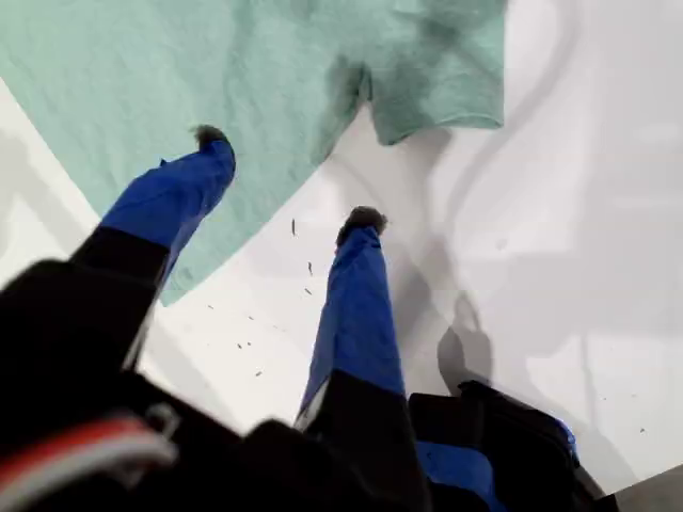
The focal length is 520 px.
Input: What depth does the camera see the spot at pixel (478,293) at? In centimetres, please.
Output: It's 31.5 cm away.
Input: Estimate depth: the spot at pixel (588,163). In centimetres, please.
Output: Somewhere near 27.9 cm.
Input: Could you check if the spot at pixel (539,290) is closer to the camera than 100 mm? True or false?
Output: False.
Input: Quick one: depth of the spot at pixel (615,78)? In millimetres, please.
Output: Roughly 263 mm.
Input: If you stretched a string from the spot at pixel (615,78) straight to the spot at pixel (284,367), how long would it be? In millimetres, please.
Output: I'd say 278 mm.
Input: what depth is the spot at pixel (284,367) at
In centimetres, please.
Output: Roughly 39.0 cm.
